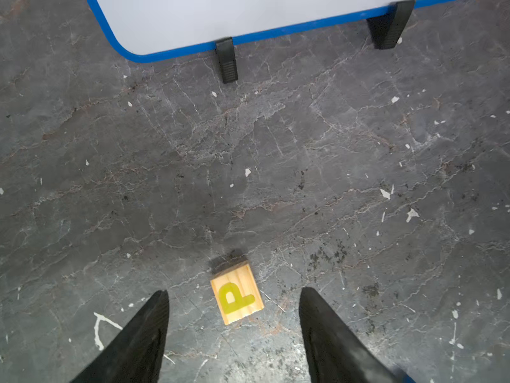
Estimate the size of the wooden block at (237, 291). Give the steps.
True size ≈ 2.9 cm
Edges: (216, 300), (256, 285)
Size in the image = √((256 - 216)² + (300 - 285)²) = 43 px
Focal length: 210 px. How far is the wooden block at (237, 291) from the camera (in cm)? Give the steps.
Depth = focal length · true size / size in the image = 210 · 2.9 / 43 = 14.2 cm
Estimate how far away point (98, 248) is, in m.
0.17
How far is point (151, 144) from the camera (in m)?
0.18
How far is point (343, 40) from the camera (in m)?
0.19
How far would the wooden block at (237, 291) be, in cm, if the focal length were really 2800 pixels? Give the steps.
Depth = focal length · true size / size in the image = 2800 · 2.9 / 43 = 188.8 cm
